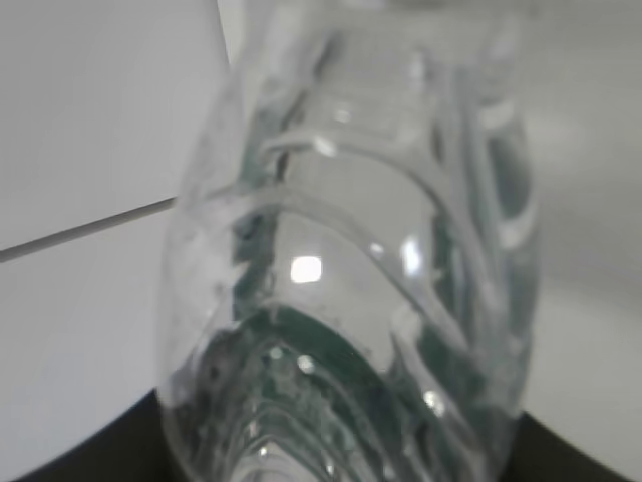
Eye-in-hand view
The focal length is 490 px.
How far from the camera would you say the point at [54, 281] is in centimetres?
34.8 cm
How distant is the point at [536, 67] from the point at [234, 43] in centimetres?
24.2 cm
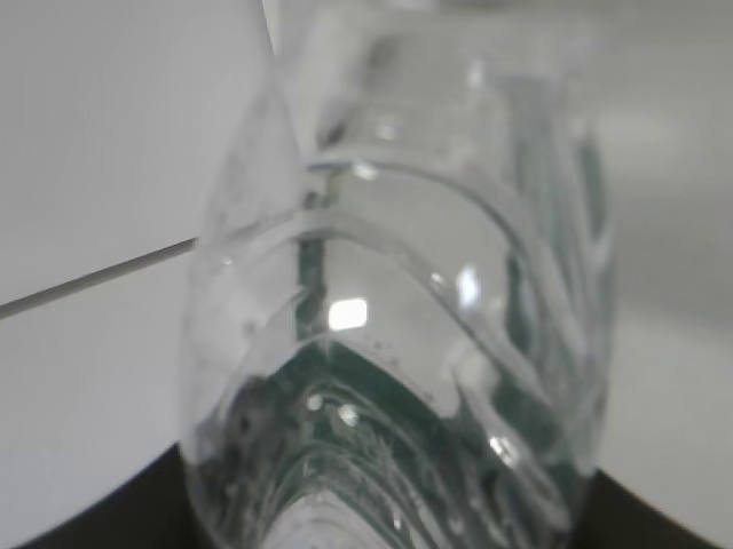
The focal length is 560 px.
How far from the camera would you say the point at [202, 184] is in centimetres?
37.8 cm
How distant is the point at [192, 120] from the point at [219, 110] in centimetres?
1.9 cm
